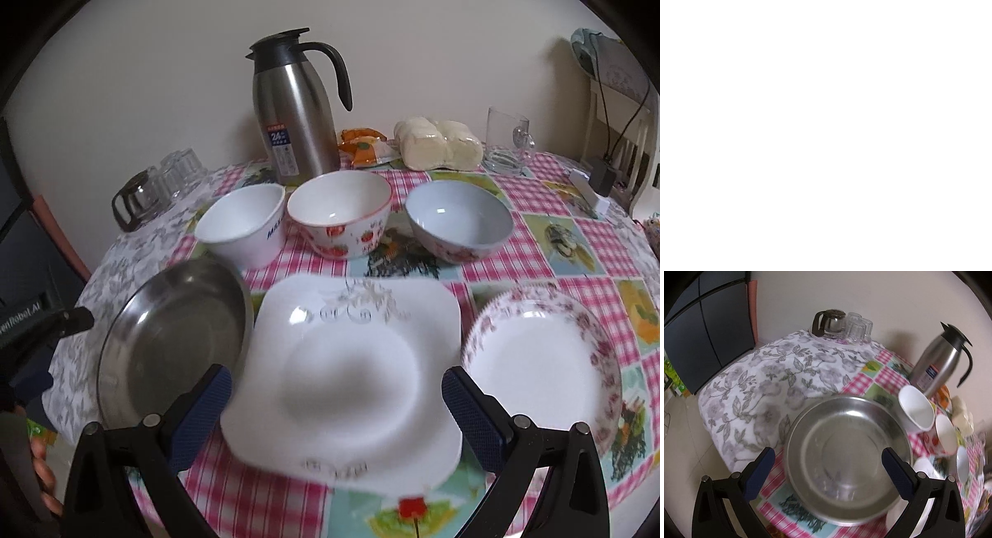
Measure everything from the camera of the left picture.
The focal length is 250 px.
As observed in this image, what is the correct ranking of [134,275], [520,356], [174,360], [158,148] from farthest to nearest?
[158,148]
[134,275]
[174,360]
[520,356]

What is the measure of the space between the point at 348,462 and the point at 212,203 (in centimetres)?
48.9

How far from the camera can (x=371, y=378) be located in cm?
18.7

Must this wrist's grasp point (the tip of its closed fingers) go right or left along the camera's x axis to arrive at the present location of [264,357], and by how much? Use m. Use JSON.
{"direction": "left", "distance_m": 0.059}

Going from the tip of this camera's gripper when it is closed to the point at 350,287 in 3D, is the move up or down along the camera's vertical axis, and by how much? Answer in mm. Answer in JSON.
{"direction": "up", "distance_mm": 41}

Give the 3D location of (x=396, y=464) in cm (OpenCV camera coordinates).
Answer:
(4.0, 11.2, 13.4)

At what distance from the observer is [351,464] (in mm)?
142

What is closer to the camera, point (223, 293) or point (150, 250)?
point (223, 293)

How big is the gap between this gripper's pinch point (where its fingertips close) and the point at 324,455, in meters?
0.081

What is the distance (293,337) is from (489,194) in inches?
10.11

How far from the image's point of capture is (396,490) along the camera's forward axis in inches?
4.48

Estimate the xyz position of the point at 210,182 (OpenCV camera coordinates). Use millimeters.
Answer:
(-300, -261, 520)

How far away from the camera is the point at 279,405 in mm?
183

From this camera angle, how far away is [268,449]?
14.8 centimetres

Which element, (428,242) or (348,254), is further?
(348,254)

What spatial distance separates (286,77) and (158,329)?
39.8 cm

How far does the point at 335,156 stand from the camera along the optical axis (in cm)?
40.3

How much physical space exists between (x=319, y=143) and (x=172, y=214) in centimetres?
35.6

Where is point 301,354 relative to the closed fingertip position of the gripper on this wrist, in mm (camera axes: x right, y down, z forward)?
(-29, 17, 81)

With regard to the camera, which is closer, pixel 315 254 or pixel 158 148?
pixel 315 254

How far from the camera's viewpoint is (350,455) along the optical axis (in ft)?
0.492

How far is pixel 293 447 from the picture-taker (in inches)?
6.11

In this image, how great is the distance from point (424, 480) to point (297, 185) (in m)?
0.437

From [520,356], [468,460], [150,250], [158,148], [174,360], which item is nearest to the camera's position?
[468,460]

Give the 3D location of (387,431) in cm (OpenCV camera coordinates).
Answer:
(3.8, 10.0, 16.0)

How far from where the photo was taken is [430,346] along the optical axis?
0.186 meters

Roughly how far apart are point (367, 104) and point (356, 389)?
558mm
